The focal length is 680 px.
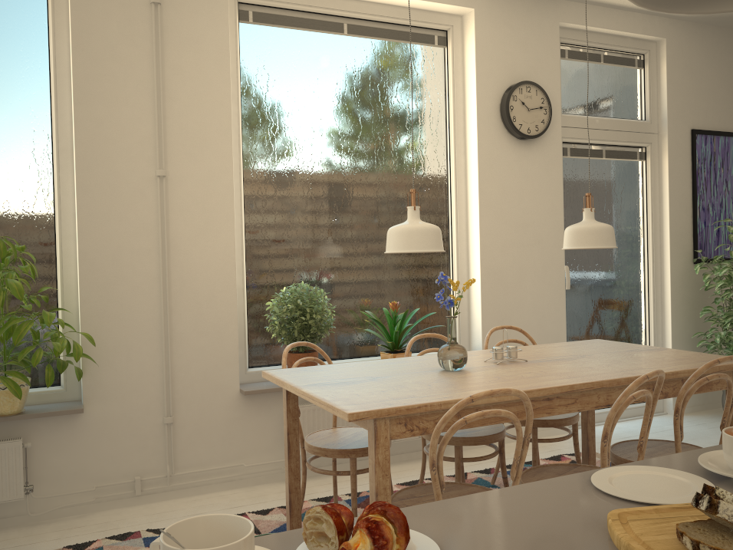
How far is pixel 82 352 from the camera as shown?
316 cm

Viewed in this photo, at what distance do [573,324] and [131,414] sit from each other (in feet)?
9.73

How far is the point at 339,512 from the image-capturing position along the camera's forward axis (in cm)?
77

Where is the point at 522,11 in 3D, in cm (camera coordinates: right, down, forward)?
(101, -170, 439)

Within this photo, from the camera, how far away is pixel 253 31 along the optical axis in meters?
3.82

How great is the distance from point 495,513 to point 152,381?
2.85 meters

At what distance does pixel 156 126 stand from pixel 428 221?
1.75m

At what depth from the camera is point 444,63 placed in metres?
4.35

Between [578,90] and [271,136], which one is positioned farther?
[578,90]

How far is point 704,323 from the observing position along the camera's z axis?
5.12 metres

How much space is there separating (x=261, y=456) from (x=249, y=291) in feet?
2.96

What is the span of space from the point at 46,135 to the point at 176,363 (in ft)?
4.31

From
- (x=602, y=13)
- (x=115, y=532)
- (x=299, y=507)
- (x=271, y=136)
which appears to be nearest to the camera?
(x=299, y=507)

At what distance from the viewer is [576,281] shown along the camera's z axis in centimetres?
475

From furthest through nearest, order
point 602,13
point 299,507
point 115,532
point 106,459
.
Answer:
point 602,13 > point 106,459 > point 115,532 > point 299,507

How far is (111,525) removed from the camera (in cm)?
316

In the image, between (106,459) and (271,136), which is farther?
(271,136)

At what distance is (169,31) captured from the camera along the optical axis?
3.46m

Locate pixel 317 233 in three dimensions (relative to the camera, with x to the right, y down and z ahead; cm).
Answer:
(-29, -24, 400)

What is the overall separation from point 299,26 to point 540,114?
1.63 metres

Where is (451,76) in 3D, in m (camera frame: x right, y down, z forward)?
(0.55, -1.27, 4.34)

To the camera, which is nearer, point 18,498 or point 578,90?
point 18,498

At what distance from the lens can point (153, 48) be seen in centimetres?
341
